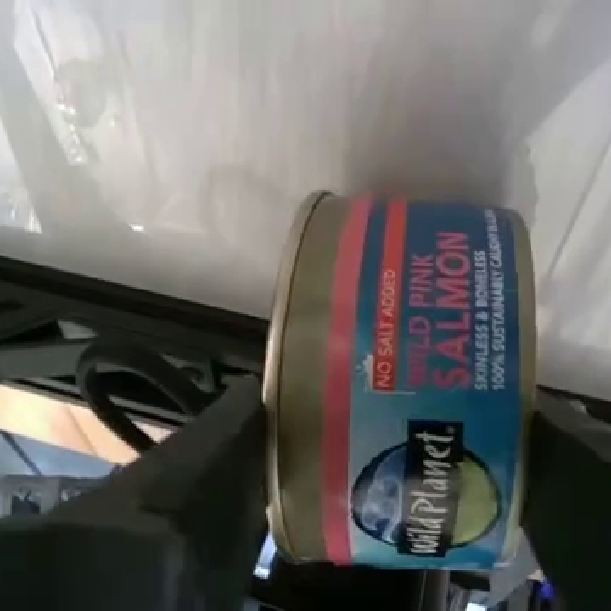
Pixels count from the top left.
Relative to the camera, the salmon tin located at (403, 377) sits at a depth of 9.0 cm.
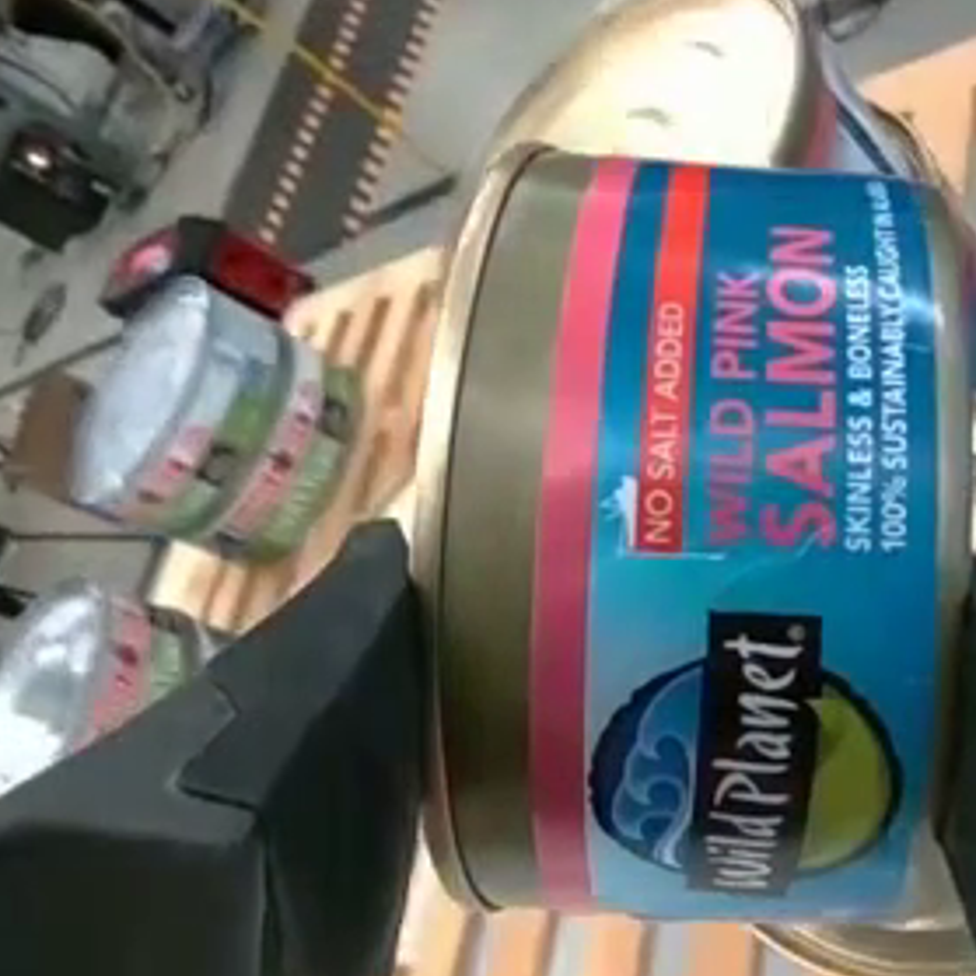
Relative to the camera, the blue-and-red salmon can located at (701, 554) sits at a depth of 8.7 cm.
